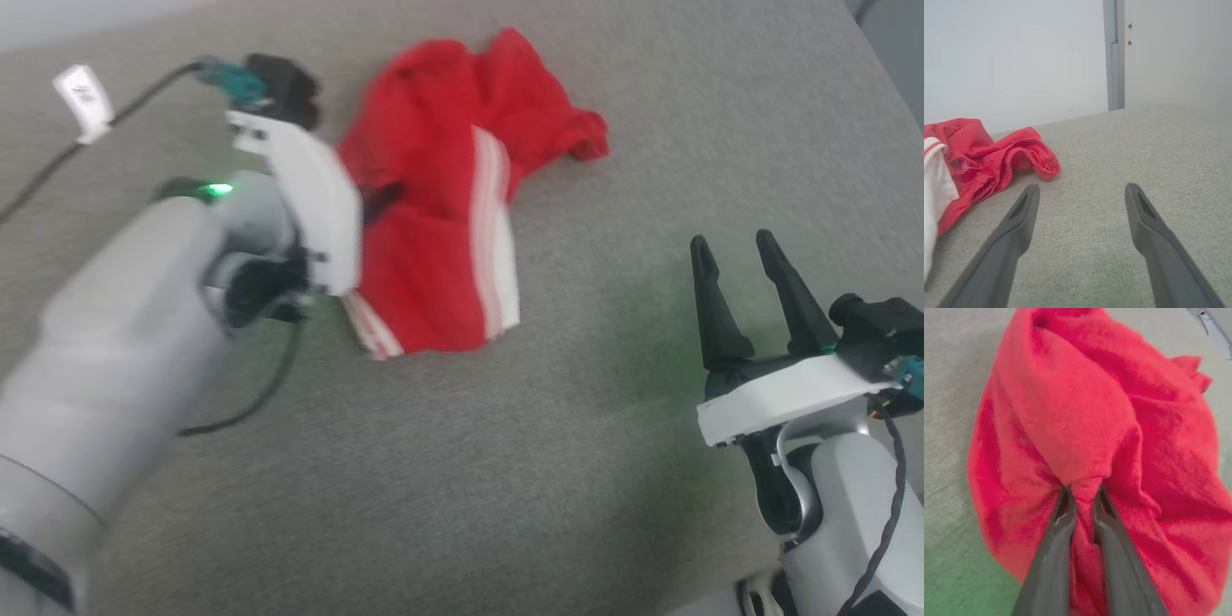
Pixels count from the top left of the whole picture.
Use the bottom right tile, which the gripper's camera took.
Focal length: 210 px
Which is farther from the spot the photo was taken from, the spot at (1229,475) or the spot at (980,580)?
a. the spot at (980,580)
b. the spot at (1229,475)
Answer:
b.
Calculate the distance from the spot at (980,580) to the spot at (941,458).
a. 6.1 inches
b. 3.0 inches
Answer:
b.
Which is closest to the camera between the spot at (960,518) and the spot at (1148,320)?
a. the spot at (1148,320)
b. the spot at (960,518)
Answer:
b.
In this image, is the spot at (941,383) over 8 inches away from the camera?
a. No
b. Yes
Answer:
a.
